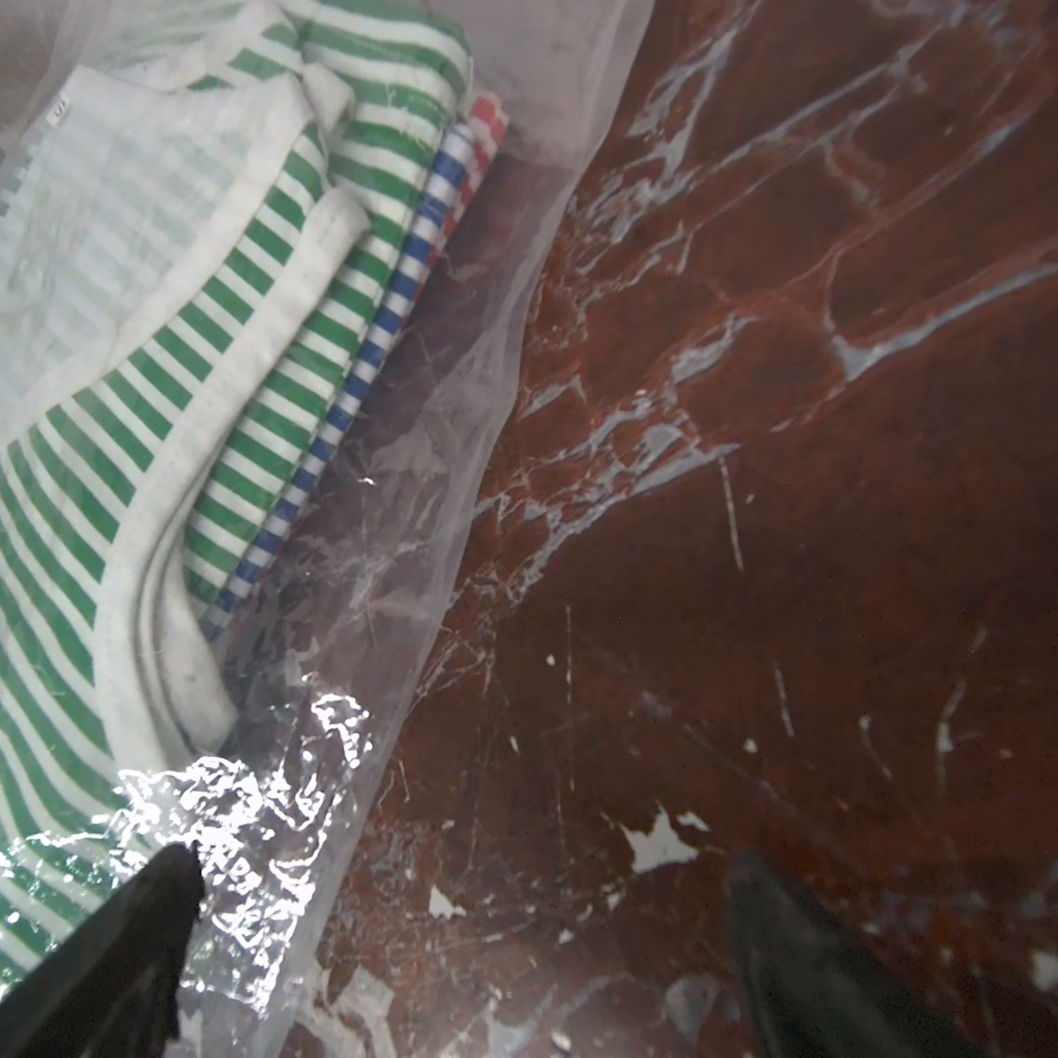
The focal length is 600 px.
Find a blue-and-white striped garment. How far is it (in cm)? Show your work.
Location: (452, 163)
Edges: (223, 632), (473, 132)
Size in the image = √((473 - 223)² + (632 - 132)²) = 559 px
True size ≈ 14.3 cm
Distance from the camera = focal length × true size / size in the image = 600 × 14.3 / 559 = 15.3 cm
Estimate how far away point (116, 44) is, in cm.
20.6
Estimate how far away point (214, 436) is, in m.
0.155
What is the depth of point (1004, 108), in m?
0.107
